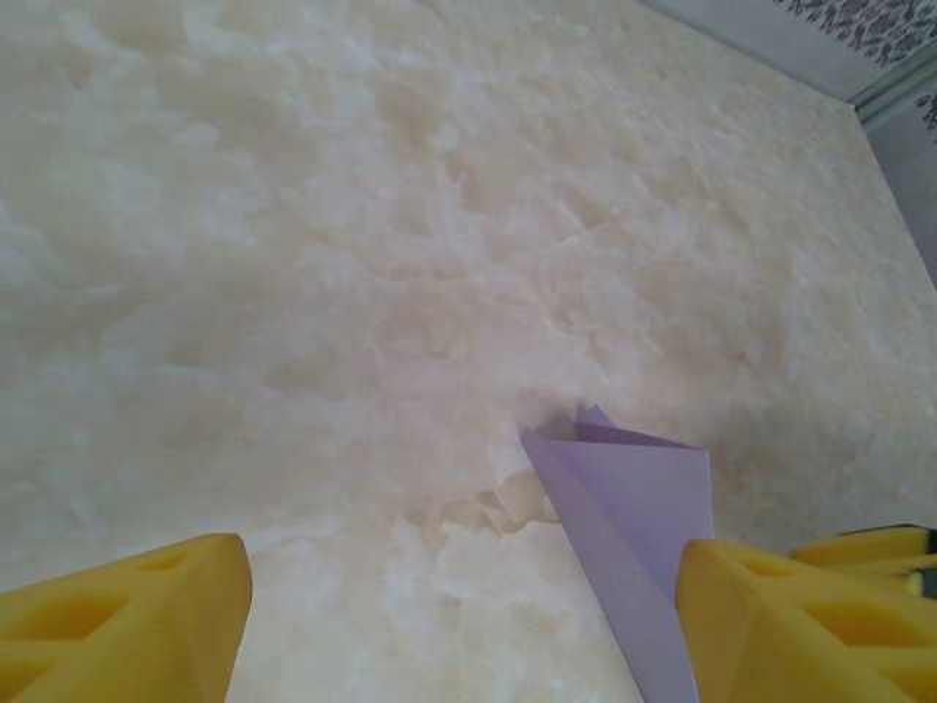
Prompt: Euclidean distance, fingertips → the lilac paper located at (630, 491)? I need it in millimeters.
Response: 170

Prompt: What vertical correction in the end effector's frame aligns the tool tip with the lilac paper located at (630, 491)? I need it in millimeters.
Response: down 88

